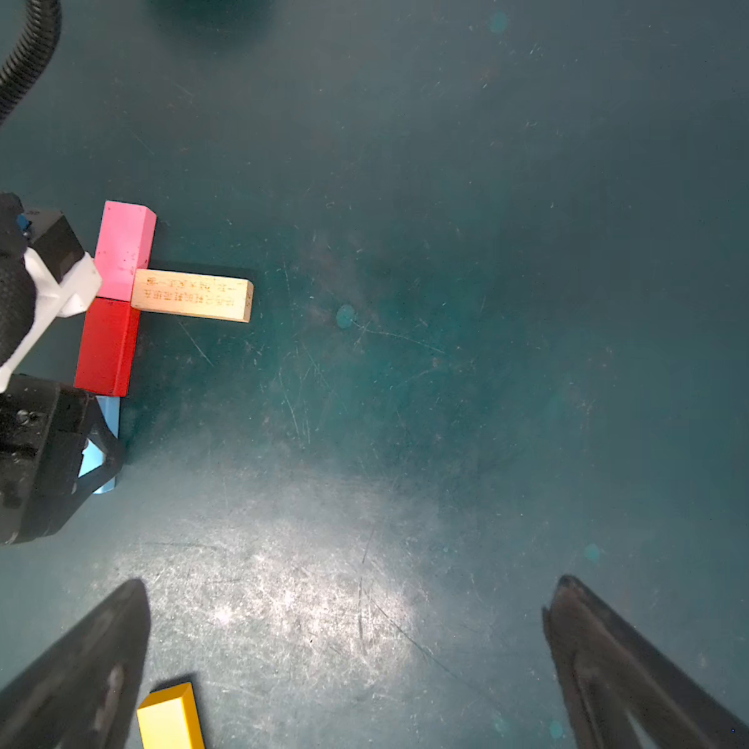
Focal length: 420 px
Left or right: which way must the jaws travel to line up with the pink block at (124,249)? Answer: Left.
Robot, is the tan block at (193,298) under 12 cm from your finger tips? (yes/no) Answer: No.
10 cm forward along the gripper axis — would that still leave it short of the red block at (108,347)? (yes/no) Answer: Yes.
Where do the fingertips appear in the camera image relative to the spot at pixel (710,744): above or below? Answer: Above.
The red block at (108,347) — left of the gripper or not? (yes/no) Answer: Yes.
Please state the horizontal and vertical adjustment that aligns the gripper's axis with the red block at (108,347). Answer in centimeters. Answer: Left 15.3 cm; down 2.5 cm.
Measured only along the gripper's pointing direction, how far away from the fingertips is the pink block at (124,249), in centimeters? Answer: About 22.2 cm.
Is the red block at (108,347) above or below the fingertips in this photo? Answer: Above.
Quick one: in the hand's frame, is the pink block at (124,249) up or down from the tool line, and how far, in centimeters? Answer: Up 2.9 cm.
